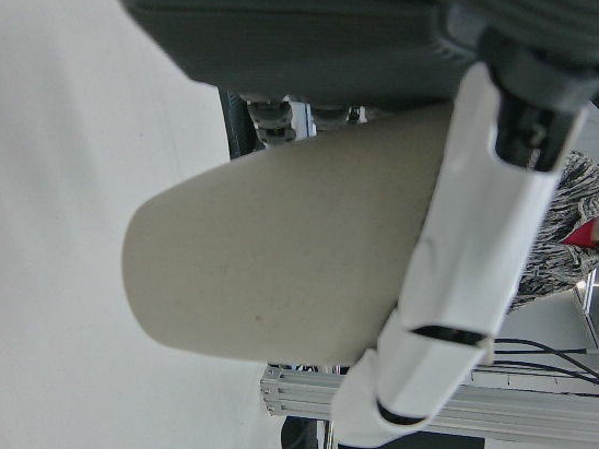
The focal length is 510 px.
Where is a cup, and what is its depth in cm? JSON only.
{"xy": [282, 257], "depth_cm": 11.4}
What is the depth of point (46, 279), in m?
0.33
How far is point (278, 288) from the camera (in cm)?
11.4
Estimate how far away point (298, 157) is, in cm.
12.2
